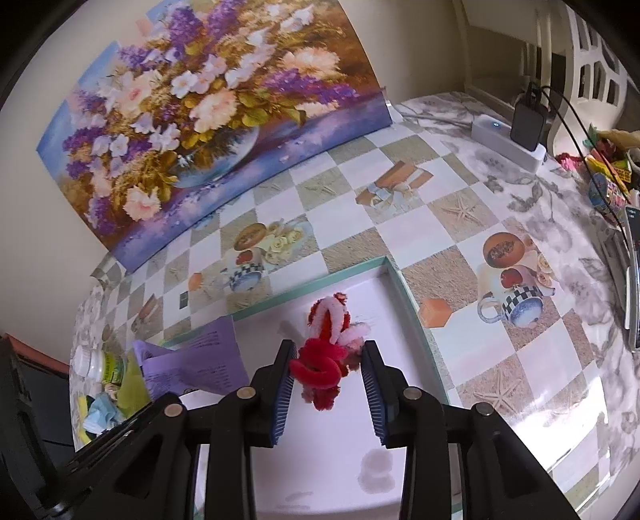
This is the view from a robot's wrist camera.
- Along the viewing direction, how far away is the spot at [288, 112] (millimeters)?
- 294 mm
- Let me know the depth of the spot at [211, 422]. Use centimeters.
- 6.6 cm
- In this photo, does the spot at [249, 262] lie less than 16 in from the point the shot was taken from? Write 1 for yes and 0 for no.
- 1
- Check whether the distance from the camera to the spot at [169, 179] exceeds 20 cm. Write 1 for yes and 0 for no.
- 1
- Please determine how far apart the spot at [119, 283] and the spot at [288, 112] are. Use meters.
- 0.517 m
